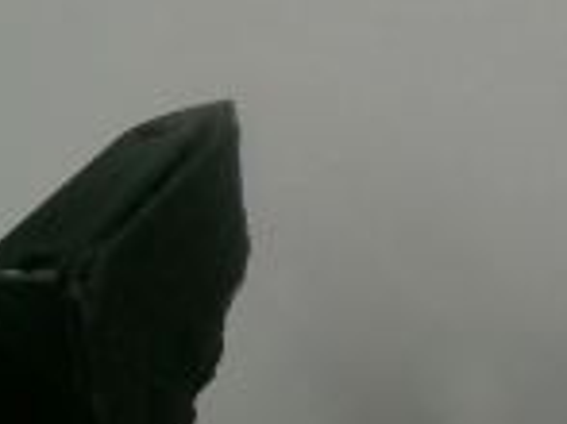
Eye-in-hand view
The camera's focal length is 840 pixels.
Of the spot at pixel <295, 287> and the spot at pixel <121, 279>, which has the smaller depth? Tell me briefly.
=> Closer: the spot at pixel <121, 279>
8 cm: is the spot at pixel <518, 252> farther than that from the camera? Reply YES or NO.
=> YES
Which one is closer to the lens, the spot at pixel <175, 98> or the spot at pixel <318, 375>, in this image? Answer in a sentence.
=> The closer one is the spot at pixel <318, 375>.
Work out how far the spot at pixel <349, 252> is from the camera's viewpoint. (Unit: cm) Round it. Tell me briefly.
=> About 18 cm.
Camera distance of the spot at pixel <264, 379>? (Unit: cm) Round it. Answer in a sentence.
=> The spot at pixel <264, 379> sits about 17 cm away.
